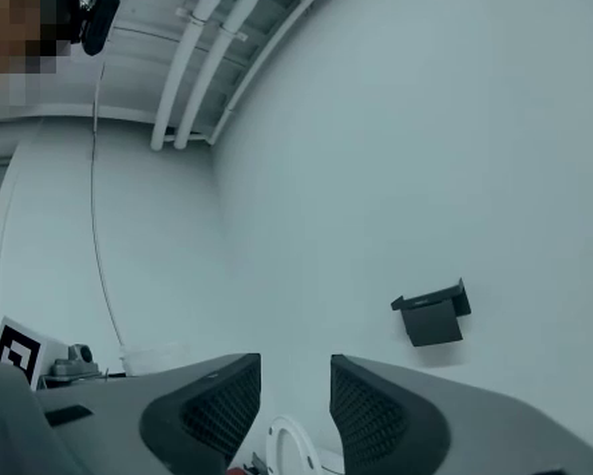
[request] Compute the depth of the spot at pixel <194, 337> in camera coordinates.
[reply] 38.7 in
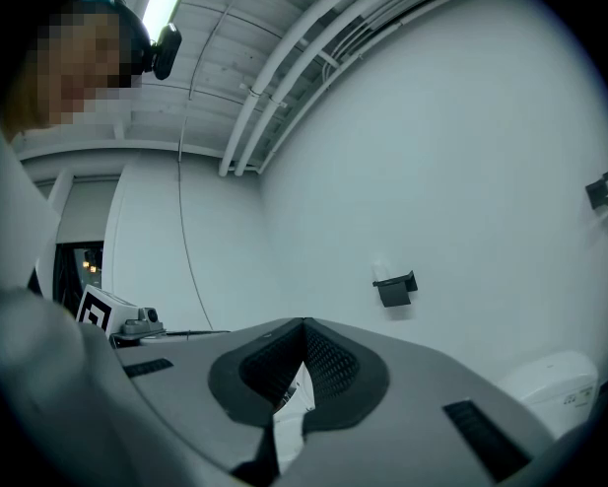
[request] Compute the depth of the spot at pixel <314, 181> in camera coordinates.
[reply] 42.2 in
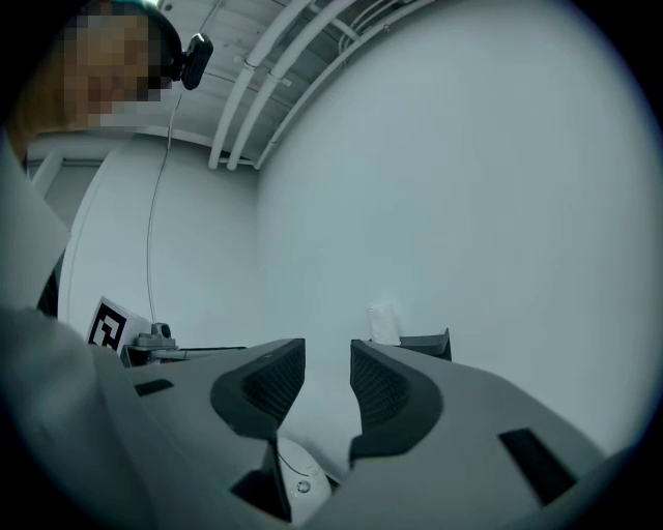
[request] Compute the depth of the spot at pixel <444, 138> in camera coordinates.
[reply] 11.8 in
